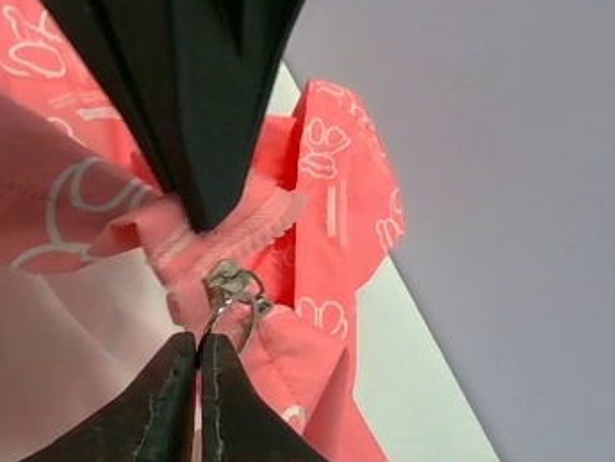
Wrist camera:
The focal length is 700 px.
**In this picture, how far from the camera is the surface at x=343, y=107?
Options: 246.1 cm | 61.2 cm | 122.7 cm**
61.2 cm

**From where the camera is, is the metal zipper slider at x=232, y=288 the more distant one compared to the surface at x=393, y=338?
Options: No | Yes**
No

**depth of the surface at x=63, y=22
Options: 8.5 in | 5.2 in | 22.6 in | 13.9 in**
5.2 in

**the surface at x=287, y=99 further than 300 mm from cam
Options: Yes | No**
Yes

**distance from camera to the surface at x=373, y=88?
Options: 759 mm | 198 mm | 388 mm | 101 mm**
759 mm

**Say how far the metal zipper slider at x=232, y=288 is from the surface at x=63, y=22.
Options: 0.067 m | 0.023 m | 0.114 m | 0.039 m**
0.067 m

